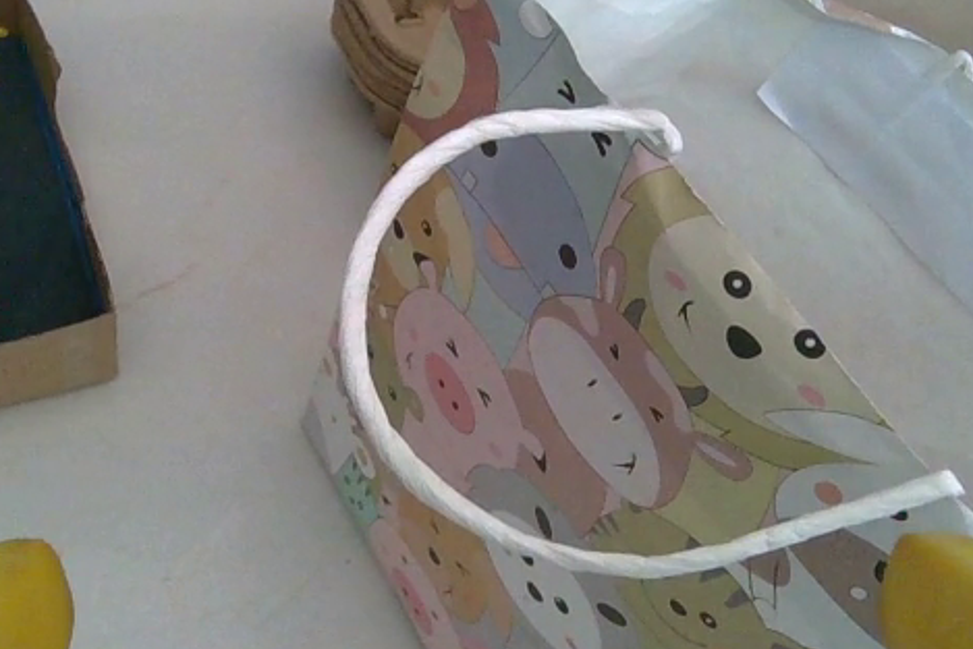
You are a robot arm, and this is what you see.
- In which direction and by how much should the end effector translate sideways to align with the bag at [631, 500]? Round it.
- right: 4 cm
